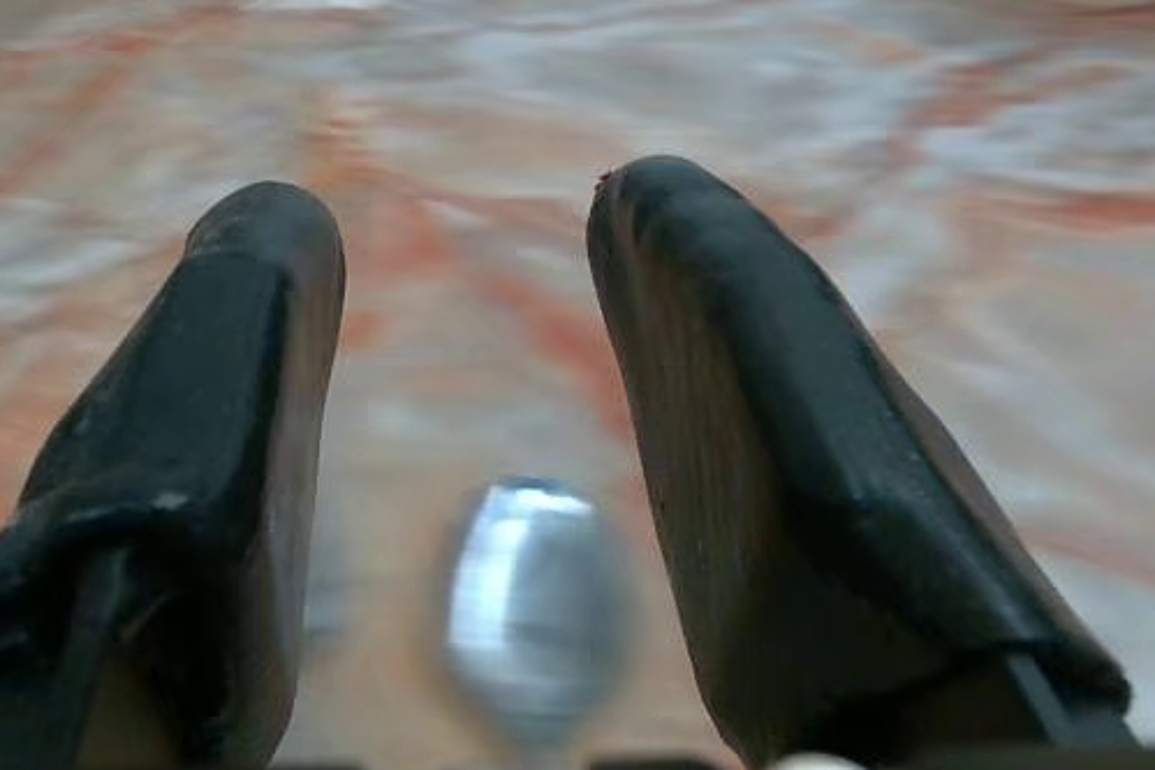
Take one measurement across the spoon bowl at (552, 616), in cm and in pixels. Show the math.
True size: about 3.6 cm
Opposite edges: (447, 608), (627, 622)
Size in pixels = sqrt((627 - 447)^2 + (622 - 608)^2) = 181 px
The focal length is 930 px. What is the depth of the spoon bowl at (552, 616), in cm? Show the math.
Distance = focal length * true size / size in pixels = 930 * 3.6 / 181 = 18.5 cm
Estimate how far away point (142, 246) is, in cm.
34.4
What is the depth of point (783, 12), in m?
0.471
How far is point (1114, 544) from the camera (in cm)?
18.9
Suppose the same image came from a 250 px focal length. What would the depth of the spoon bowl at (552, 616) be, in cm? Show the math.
Distance = focal length * true size / size in pixels = 250 * 3.6 / 181 = 5.0 cm
